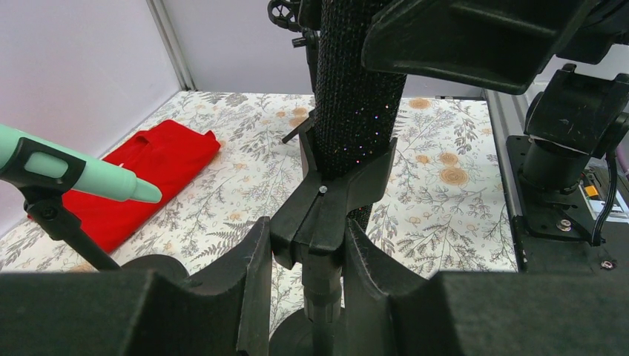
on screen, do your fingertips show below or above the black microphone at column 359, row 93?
Below.
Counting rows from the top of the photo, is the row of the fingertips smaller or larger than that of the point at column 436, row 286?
Smaller.
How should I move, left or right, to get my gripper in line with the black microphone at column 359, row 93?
Right.
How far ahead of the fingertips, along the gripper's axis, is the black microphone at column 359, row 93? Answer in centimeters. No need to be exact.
About 3 cm.
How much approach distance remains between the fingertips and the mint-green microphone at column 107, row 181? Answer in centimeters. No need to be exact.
About 10 cm.
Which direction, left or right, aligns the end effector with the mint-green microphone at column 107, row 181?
Left.
